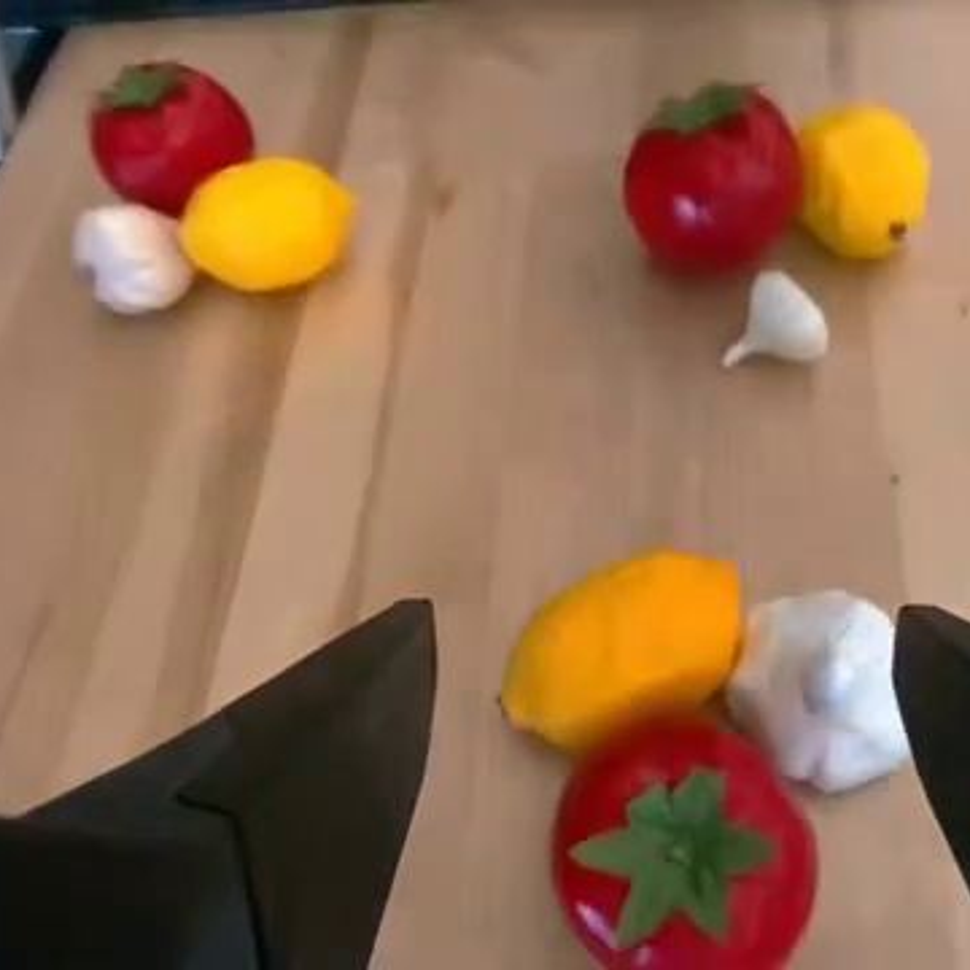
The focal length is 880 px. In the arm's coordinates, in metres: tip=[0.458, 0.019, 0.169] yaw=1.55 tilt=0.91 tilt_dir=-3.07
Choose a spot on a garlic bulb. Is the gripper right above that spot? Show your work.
Garlic bulb: pixel (828, 683)
Going straight down, the gripper lands at: (700, 817)
Gap right in the image ≈ 0.035 m
Gap up in the image ≈ 0.035 m
Image right, in the arm's axes = (cos(yaw), sin(yaw)) = (cos(1.55), sin(1.55)) = (0.021, 1.000)
Image up, in the arm's axes = (-sin(yaw), cos(yaw)) = (-1.000, 0.021)
Move = gap right · image right + gap up · image up = 0.035 · (0.021, 1.000) + 0.035 · (-1.000, 0.021) = (-0.034, 0.036) m
Goal = tip + move = (0.458, 0.019) + (-0.034, 0.036) = (0.424, 0.055) m
Distance to move = √((-0.034)² + 0.036²) = 0.050 m
Lined up (within 0.02 m)? 0.050 ≥ 0.02, so no
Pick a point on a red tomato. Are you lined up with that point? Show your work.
Red tomato: pixel (683, 842)
Going straight down, the gripper lands at: (700, 817)
Gap right in the image ≈ -0.004 m
Gap up in the image ≈ -0.006 m
Image right, in the arm's axes = (cos(yaw), sin(yaw)) = (cos(1.55), sin(1.55)) = (0.021, 1.000)
Image up, in the arm's axes = (-sin(yaw), cos(yaw)) = (-1.000, 0.021)
Move = gap right · image right + gap up · image up = -0.004 · (0.021, 1.000) + (-0.006) · (-1.000, 0.021) = (0.006, -0.004) m
Goal = tip + move = (0.458, 0.019) + (0.006, -0.004) = (0.464, 0.015) m
Distance to move = √(0.006² + (-0.004)²) = 0.007 m
Lined up (within 0.02 m)? 0.007 < 0.02, so yes
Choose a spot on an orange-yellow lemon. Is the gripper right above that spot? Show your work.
Orange-yellow lemon: pixel (621, 642)
Going straight down, the gripper lands at: (700, 817)
Gap right in the image ≈ -0.019 m
Gap up in the image ≈ 0.049 m
Image right, in the arm's axes = (cos(yaw), sin(yaw)) = (cos(1.55), sin(1.55)) = (0.021, 1.000)
Image up, in the arm's axes = (-sin(yaw), cos(yaw)) = (-1.000, 0.021)
Move = gap right · image right + gap up · image up = -0.019 · (0.021, 1.000) + 0.049 · (-1.000, 0.021) = (-0.049, -0.018) m
Goal = tip + move = (0.458, 0.019) + (-0.049, -0.018) = (0.409, 0.001) m
Distance to move = √((-0.049)² + (-0.018)²) = 0.052 m
Lined up (within 0.02 m)? 0.052 ≥ 0.02, so no
